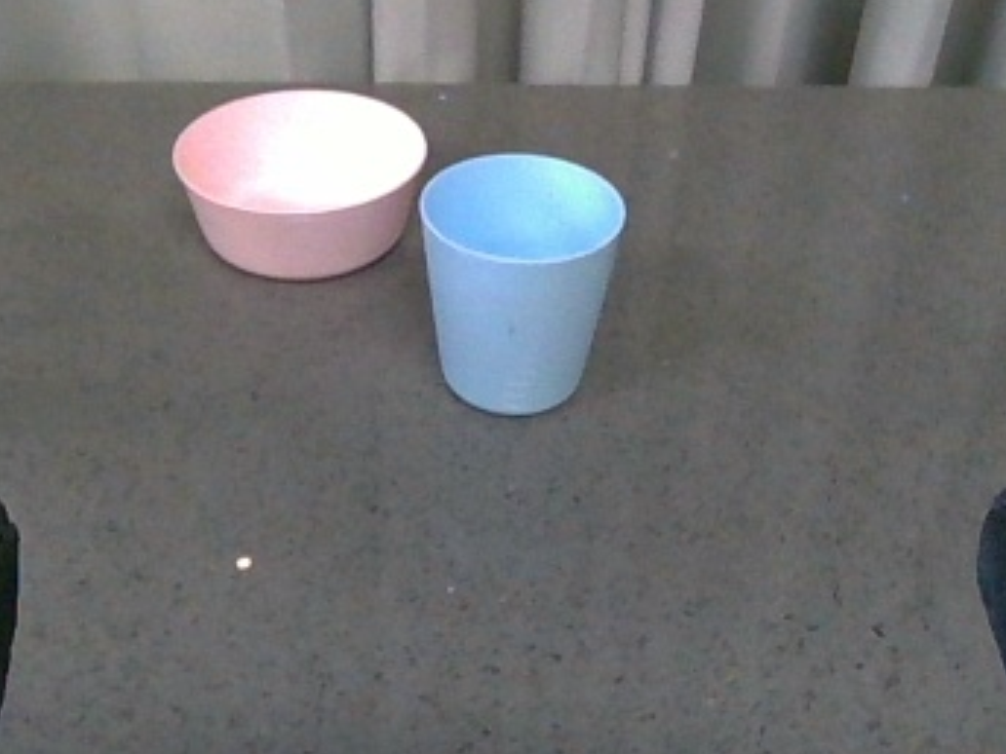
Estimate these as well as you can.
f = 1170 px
the cup @ (x=524, y=229) measured width (cm):
6.6
est. length of the cup @ (x=524, y=229) (cm):
10.7
the cup @ (x=524, y=229) depth value (cm):
48.7
